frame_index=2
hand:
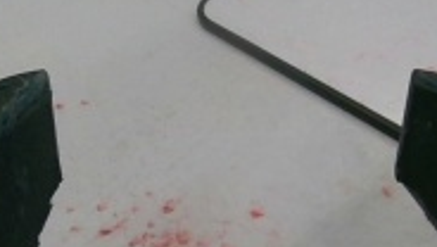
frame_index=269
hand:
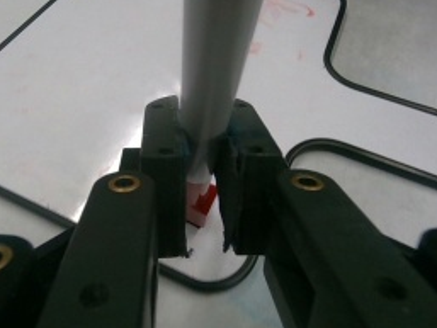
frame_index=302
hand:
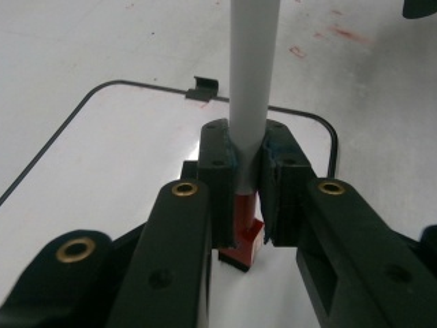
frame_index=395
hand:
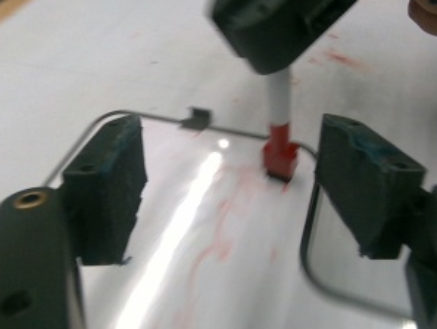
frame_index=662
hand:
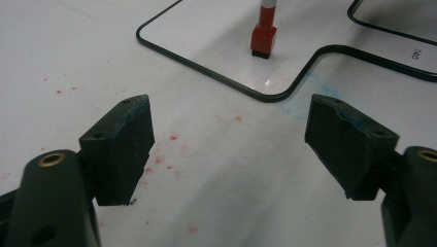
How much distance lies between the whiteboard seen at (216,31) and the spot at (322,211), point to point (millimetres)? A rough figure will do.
170 millimetres
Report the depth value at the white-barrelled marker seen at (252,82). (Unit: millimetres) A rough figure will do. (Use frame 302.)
69 millimetres
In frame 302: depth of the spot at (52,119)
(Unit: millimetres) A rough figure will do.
195 millimetres
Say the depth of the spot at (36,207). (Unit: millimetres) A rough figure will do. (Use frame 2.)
97 millimetres
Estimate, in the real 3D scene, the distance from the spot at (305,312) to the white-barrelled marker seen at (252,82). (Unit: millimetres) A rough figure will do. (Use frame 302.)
93 millimetres
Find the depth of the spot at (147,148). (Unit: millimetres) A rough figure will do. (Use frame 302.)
170 millimetres
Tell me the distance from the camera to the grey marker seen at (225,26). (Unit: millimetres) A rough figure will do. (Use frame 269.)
62 millimetres
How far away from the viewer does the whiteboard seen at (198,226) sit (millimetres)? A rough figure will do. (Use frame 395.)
171 millimetres
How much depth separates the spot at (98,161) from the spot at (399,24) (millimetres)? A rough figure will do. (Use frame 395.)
192 millimetres
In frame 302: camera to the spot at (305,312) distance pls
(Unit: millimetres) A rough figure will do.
114 millimetres
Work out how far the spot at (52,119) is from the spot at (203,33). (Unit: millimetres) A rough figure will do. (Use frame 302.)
132 millimetres
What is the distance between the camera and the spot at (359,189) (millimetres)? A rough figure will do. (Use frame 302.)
147 millimetres
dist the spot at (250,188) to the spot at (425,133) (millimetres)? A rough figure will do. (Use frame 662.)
115 millimetres
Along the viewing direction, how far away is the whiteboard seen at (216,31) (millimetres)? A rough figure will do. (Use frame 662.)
207 millimetres
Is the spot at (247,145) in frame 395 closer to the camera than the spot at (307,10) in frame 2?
Yep
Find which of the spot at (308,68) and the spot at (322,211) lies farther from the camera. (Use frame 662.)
The spot at (308,68)
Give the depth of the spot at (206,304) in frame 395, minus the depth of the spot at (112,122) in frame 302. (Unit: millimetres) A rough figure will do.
-39 millimetres
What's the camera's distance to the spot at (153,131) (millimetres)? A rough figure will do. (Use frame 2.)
216 millimetres
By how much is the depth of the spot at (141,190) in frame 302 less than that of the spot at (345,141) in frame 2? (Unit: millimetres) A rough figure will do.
44 millimetres
